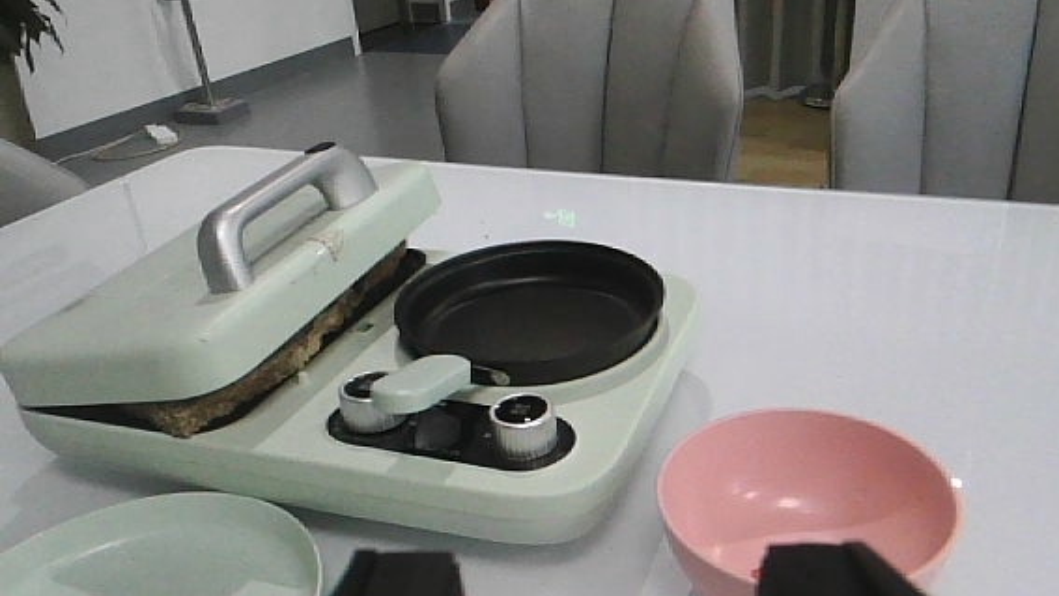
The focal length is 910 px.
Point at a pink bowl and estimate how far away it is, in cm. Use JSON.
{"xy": [757, 481], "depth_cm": 46.4}
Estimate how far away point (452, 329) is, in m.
0.571
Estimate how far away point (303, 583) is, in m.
0.452
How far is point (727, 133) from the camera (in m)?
1.247
